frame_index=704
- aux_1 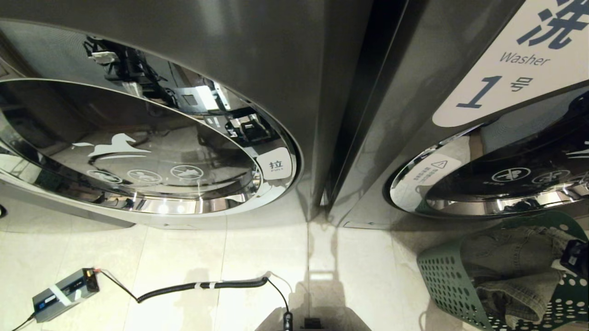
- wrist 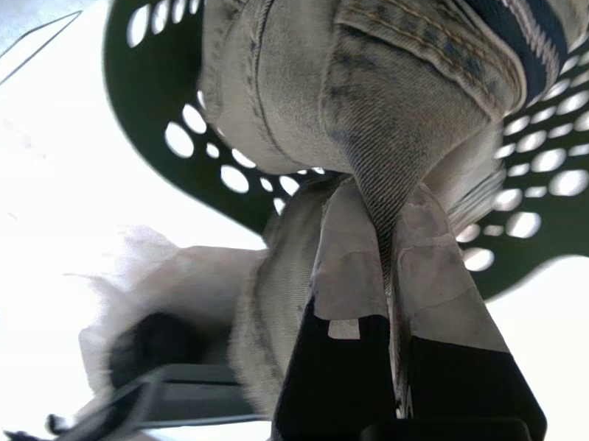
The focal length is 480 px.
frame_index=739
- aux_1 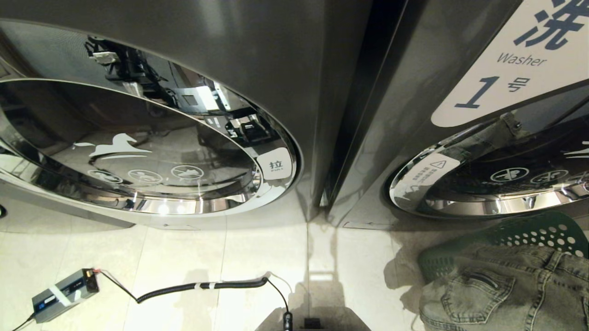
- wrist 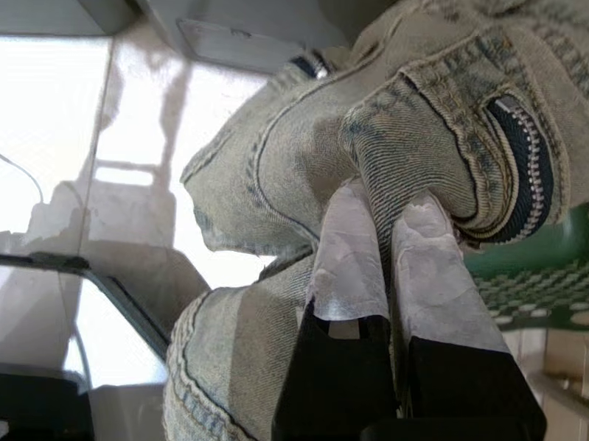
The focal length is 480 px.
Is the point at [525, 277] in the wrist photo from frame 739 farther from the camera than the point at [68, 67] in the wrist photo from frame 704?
yes
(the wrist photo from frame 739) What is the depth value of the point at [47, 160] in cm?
72.9 centimeters
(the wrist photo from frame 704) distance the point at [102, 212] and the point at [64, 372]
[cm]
29.7 centimeters
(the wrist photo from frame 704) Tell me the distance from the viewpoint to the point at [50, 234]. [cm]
65.6 centimeters
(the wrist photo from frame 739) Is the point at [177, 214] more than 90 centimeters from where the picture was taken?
no
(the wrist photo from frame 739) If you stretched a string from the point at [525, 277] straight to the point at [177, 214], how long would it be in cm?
49.9 centimeters
